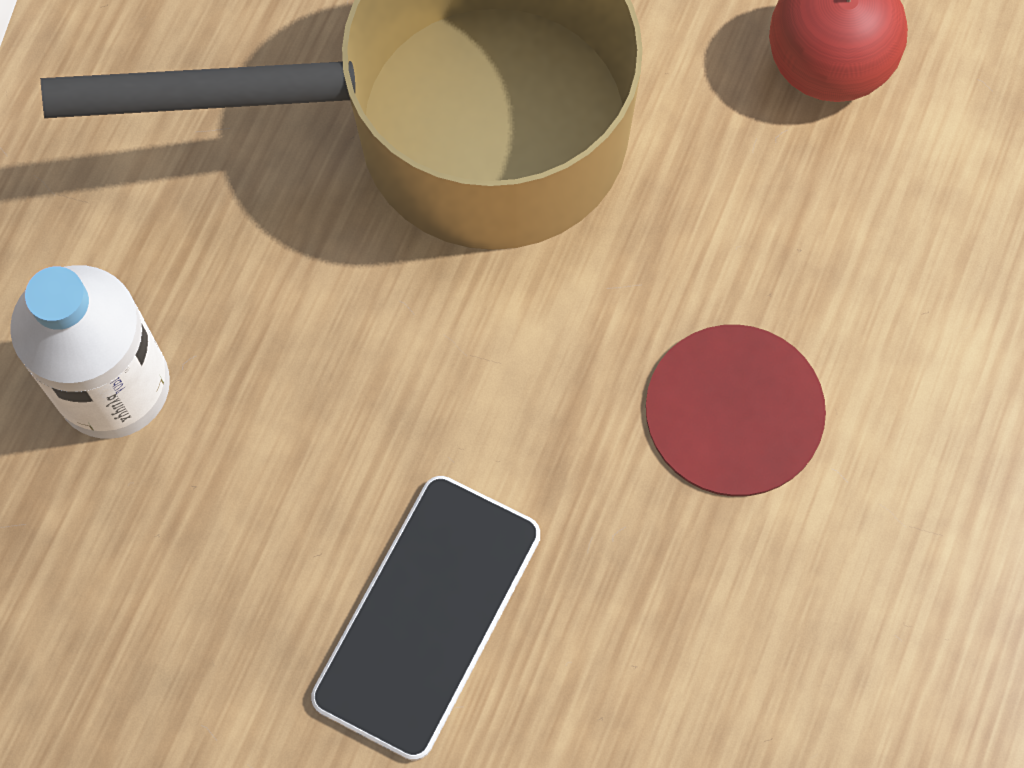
The z-distance from the camera to the coaster seen at x=735, y=410 is 108.0 cm.
In camera coordinates, the pot seen at x=444, y=107 has a depth of 114.4 cm.
Along the camera's viewing axis, the bottle seen at x=90, y=350 is 97.9 cm out.
In camera coordinates, the phone seen at x=426, y=618 has a depth of 103.6 cm.
The z-distance from the camera to point x=368, y=702 is 102.1 cm.
The z-distance from the camera to point x=420, y=614 is 103.7 cm.
Straight-line distance, the bottle seen at x=90, y=350 to the coaster seen at x=735, y=410: 36.6 cm.
